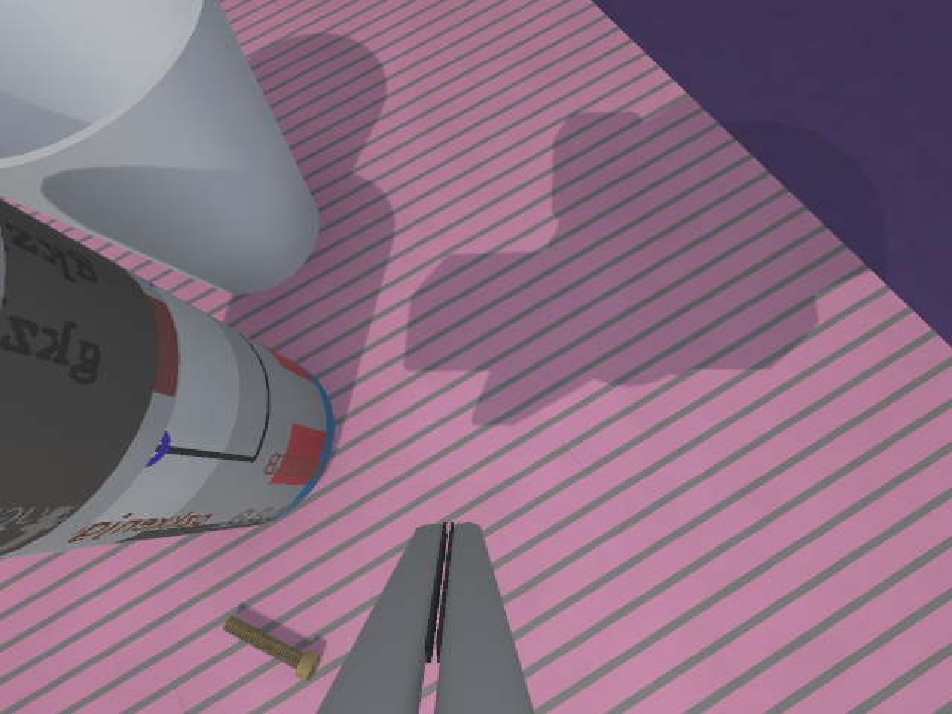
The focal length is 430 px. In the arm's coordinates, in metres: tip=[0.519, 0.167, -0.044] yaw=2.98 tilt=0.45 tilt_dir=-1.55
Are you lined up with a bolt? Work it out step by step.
Bolt: at (274, 647)
Where the gripper would land: (470, 517)
Error right in the image ≈ -0.068 m
Error up in the image ≈ -0.039 m
Image right, in the arm's axes = (cos(yaw), sin(yaw)) = (cos(2.98), sin(2.98)) = (-0.987, 0.161)
Image up, in the arm's axes = (-sin(yaw), cos(yaw)) = (-0.161, -0.987)
Move = error right × image right + error up × image up = -0.068 × (-0.987, 0.161) + (-0.039) × (-0.161, -0.987) = (0.073, 0.028) m
New position = tip + move = (0.519, 0.167) + (0.073, 0.028) = (0.592, 0.195) m
Length of the move = √(0.073² + 0.028²) = 0.078 m
Lined up (within 0.02 m)? 0.078 ≥ 0.02, so no
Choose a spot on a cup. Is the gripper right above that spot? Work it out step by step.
Cup: at (158, 152)
Where the gripper would land: (470, 517)
Error right in the image ≈ -0.070 m
Error up in the image ≈ 0.098 m
Image right, in the arm's axes = (cos(yaw), sin(yaw)) = (cos(2.98), sin(2.98)) = (-0.987, 0.161)
Image up, in the arm's axes = (-sin(yaw), cos(yaw)) = (-0.161, -0.987)
Move = error right × image right + error up × image up = -0.070 × (-0.987, 0.161) + 0.098 × (-0.161, -0.987) = (0.053, -0.108) m
New position = tip + move = (0.519, 0.167) + (0.053, -0.108) = (0.572, 0.059) m
Length of the move = √(0.053² + (-0.108)²) = 0.120 m
Lined up (within 0.02 m)? 0.120 ≥ 0.02, so no
